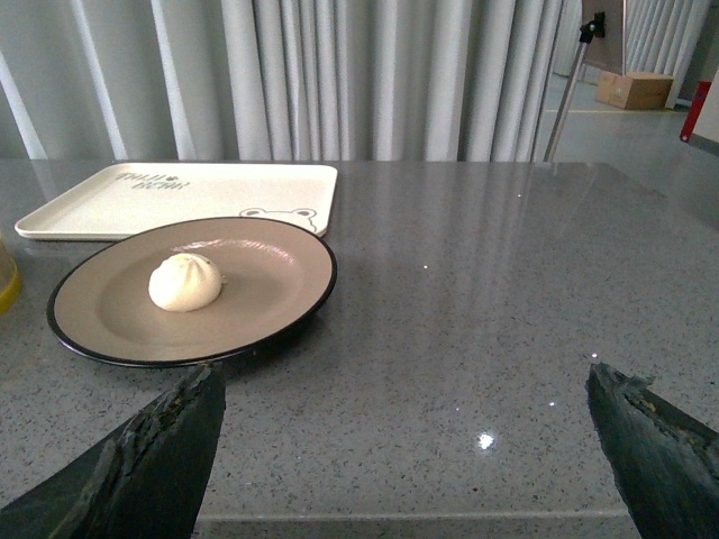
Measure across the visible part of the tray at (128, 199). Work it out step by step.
Actual size ~ 37.8 cm
Edges: (51, 201), (331, 201)
Size in pixels = 331 - 51 = 280 px
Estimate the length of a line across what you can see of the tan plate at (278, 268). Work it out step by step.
Actual size ~ 21.7 cm
Edges: (47, 316), (336, 268)
Size in pixels = sqrt((336 - 47)**2 + (316 - 268)**2) = 293 px
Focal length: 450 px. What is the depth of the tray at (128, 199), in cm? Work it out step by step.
Depth = focal length * actual size / size in pixels = 450 * 37.8 / 280 = 60.8 cm
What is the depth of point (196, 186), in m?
0.685
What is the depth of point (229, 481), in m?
0.255
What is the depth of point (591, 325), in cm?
39.0
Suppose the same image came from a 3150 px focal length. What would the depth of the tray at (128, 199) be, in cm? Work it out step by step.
Depth = focal length * actual size / size in pixels = 3150 * 37.8 / 280 = 425.2 cm
